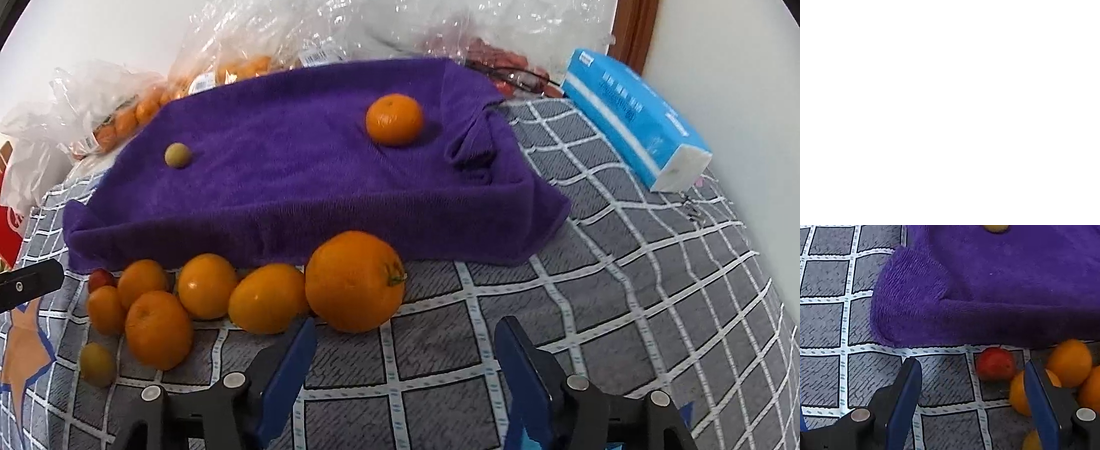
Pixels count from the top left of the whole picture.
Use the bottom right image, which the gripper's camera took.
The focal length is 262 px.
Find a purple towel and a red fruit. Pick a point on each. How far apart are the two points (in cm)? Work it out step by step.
Purple towel: pixel (1045, 259), depth ≈ 23.4 cm
Red fruit: pixel (995, 363), depth ≈ 15.2 cm
Gap in the image plane ≈ 9.3 cm
Depth gap = 23.4 - 15.2 = 8.2 cm
Total distance = √(gap in the image plane² + depth gap²) = √(9.3² + 8.2²) = 12.4 cm
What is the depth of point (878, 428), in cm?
7.0
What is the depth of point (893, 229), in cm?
20.5
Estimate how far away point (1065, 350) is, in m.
0.163
